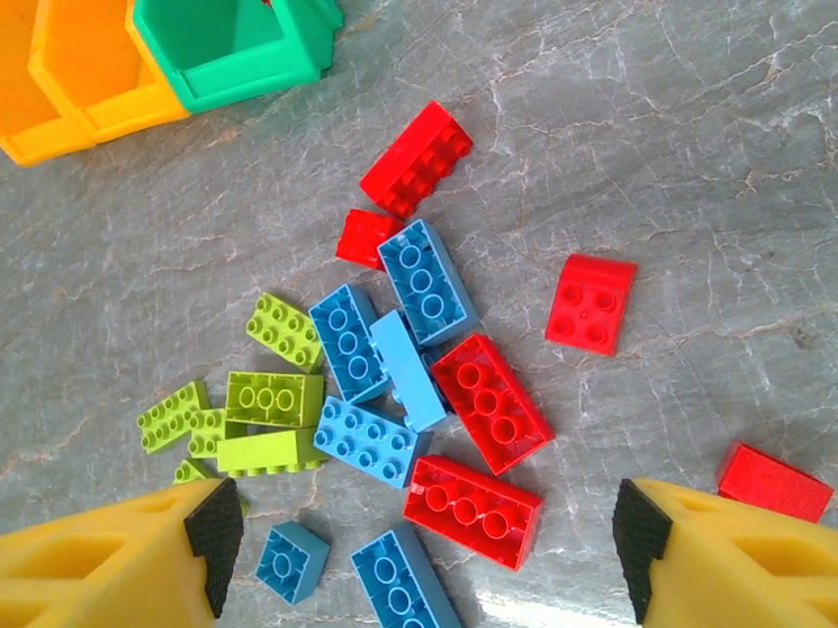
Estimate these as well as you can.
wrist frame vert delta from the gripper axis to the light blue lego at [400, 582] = down: 17.4 cm
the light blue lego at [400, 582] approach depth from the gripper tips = 10.9 cm
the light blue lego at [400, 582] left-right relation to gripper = left
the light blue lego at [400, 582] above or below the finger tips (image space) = below
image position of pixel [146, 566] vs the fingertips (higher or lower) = lower
